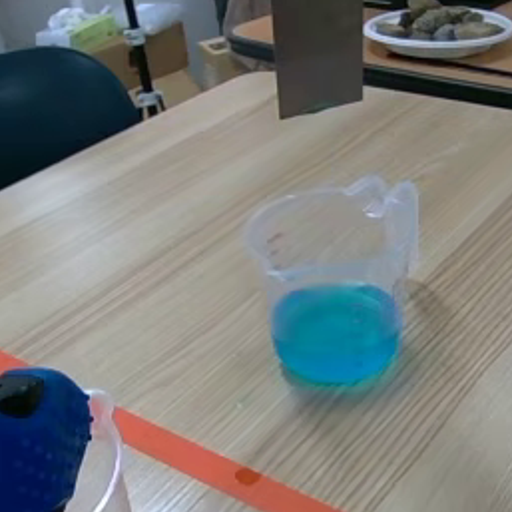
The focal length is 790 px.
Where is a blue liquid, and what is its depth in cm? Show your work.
Position in the image: (337, 333)
Opposite edges: (273, 333), (399, 333)
Apparent size = 399 - 273 = 126 px
Physical size ≈ 7.1 cm
Depth = focal length × physical size / apparent size = 790 × 7.1 / 126 = 44.5 cm
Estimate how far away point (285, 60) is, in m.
0.349
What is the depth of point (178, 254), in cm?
58.3
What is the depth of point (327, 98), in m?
0.373
